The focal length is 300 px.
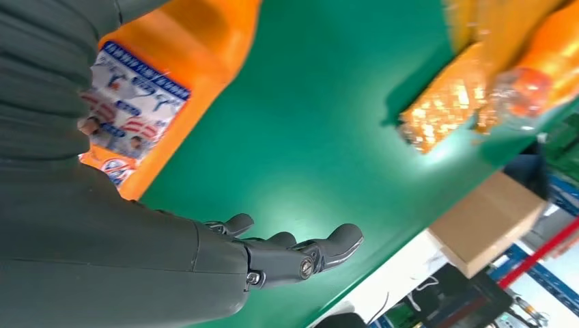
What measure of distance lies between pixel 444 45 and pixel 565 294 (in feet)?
8.055

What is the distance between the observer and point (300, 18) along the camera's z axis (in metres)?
0.230

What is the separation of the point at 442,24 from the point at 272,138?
21.7 cm

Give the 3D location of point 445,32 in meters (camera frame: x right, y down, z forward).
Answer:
(0.171, -0.147, 0.317)

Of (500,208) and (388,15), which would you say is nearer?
(388,15)

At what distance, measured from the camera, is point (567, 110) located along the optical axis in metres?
0.633

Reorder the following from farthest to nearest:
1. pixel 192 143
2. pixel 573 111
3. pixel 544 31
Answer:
1. pixel 573 111
2. pixel 544 31
3. pixel 192 143

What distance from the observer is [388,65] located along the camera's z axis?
1.007ft

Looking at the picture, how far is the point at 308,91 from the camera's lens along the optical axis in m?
0.278

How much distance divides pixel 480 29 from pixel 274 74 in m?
0.257

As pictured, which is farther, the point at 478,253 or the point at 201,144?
the point at 478,253

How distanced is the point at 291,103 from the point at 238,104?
0.174 ft

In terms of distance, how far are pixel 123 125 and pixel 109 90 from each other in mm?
18

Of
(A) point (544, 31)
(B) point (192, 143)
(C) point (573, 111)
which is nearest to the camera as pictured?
(B) point (192, 143)

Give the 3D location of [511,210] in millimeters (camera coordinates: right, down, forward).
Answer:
(492, 95, 643)

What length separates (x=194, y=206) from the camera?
0.300 metres

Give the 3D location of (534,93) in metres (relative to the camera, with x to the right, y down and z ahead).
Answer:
(0.316, -0.095, 0.374)

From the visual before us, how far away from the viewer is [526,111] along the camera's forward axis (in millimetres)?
410

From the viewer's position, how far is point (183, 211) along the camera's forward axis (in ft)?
0.977

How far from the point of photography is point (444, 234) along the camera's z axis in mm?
693

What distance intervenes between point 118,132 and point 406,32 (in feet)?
0.901

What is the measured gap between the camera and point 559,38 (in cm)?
35.7

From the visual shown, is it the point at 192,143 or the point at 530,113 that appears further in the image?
the point at 530,113
